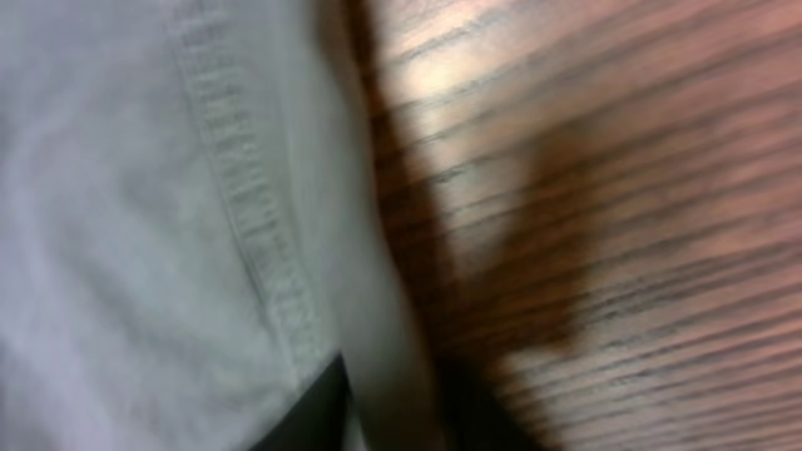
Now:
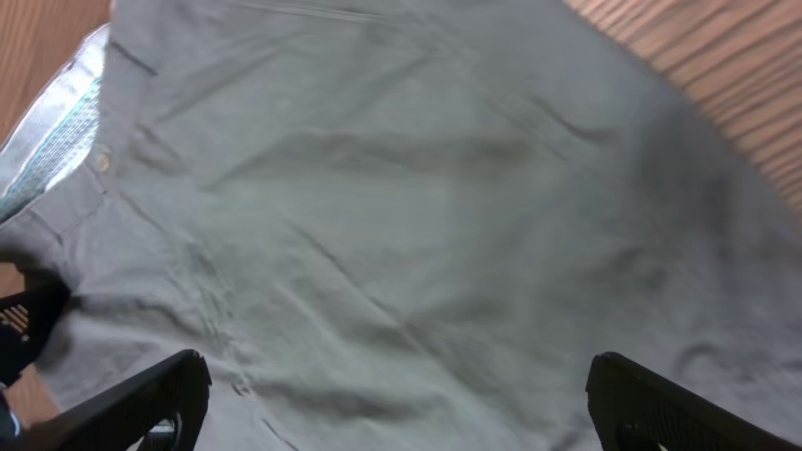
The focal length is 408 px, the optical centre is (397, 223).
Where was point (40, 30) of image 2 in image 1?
out of view
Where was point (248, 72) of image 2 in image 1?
out of view
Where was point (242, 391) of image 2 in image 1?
out of view
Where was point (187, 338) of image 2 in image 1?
out of view
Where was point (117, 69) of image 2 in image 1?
out of view
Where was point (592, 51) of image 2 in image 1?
out of view
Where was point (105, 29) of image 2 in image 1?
out of view
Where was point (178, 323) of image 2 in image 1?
out of view
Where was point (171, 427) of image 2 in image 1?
on the gripper
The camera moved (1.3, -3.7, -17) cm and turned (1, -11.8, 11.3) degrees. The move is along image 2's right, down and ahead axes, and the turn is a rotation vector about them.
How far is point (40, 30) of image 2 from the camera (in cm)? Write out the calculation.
In image 1: out of view, so can't triangulate
Depth ≈ 33.6 cm
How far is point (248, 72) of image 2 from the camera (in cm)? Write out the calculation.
In image 1: out of view, so can't triangulate
Depth ≈ 27.2 cm
